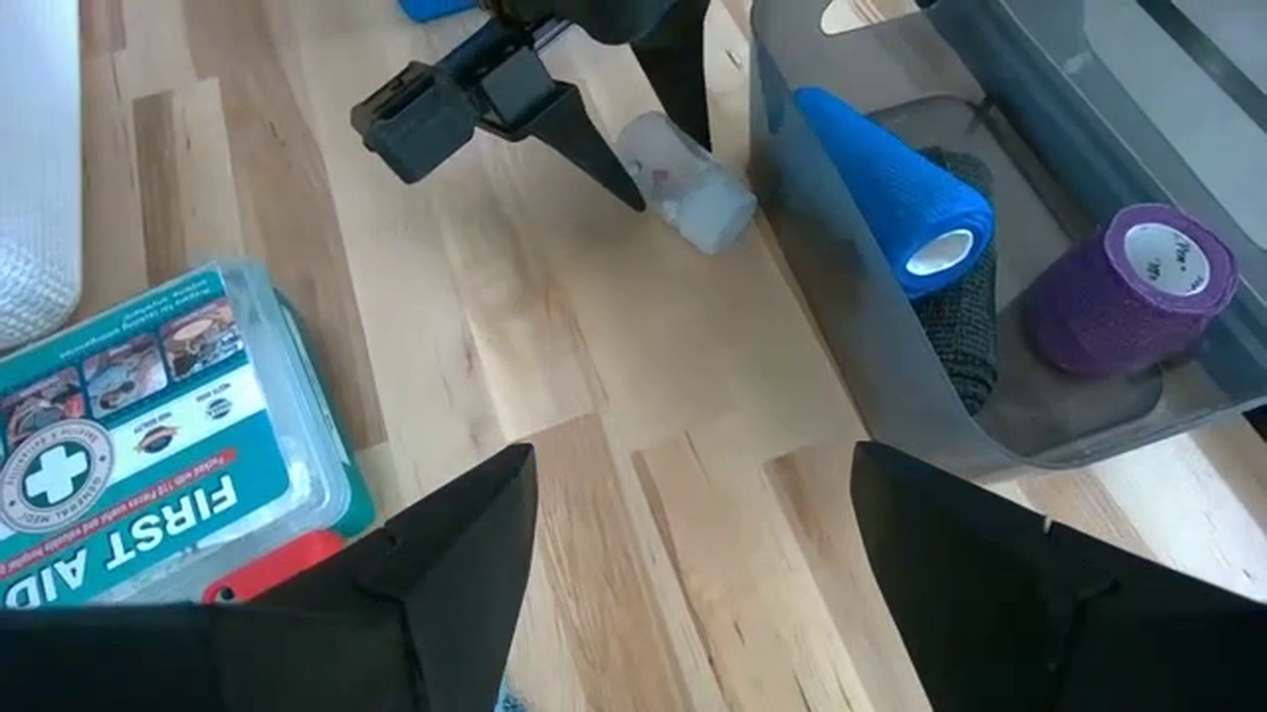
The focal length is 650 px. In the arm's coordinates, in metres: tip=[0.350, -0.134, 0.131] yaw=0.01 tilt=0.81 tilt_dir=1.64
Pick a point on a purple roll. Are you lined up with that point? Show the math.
Purple roll: at (1145, 287)
Going straight down, the gripper lands at: (698, 577)
Offset right in the picture: about 0.151 m
Offset up in the picture: about 0.084 m
Picture right, in the arm's axes = (cos(yaw), sin(yaw)) = (cos(0.01), sin(0.01)) = (1.000, 0.010)
Picture up, in the arm's axes = (-sin(yaw), cos(yaw)) = (-0.010, 1.000)
Move = offset right * picture right + offset up * picture up = 0.151 * (1.000, 0.010) + 0.084 * (-0.010, 1.000) = (0.150, 0.086) m
Goal = tip + move = (0.350, -0.134) + (0.150, 0.086) = (0.500, -0.048) m
Length of the move = sqrt(0.150^2 + 0.086^2) = 0.173 m
Lined up (within 0.02 m)? 0.173 >= 0.02, so no
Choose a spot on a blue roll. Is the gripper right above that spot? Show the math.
Blue roll: at (889, 188)
Going straight down, the gripper lands at: (698, 577)
Offset right in the picture: about 0.066 m
Offset up in the picture: about 0.114 m
Picture right, in the arm's axes = (cos(yaw), sin(yaw)) = (cos(0.01), sin(0.01)) = (1.000, 0.010)
Picture up, in the arm's axes = (-sin(yaw), cos(yaw)) = (-0.010, 1.000)
Move = offset right * picture right + offset up * picture up = 0.066 * (1.000, 0.010) + 0.114 * (-0.010, 1.000) = (0.065, 0.115) m
Goal = tip + move = (0.350, -0.134) + (0.065, 0.115) = (0.415, -0.019) m
Length of the move = sqrt(0.065^2 + 0.115^2) = 0.132 m
Lined up (within 0.02 m)? 0.132 >= 0.02, so no
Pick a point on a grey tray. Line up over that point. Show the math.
Grey tray: at (872, 376)
Going straight down, the gripper lands at: (698, 577)
Offset right in the picture: about 0.065 m
Offset up in the picture: about 0.065 m
Picture right, in the arm's axes = (cos(yaw), sin(yaw)) = (cos(0.01), sin(0.01)) = (1.000, 0.010)
Picture up, in the arm's axes = (-sin(yaw), cos(yaw)) = (-0.010, 1.000)
Move = offset right * picture right + offset up * picture up = 0.065 * (1.000, 0.010) + 0.065 * (-0.010, 1.000) = (0.064, 0.066) m
Goal = tip + move = (0.350, -0.134) + (0.064, 0.066) = (0.414, -0.068) m
Length of the move = sqrt(0.064^2 + 0.066^2) = 0.092 m
Lined up to begin with (within 0.02 m)? 0.092 >= 0.02, so no
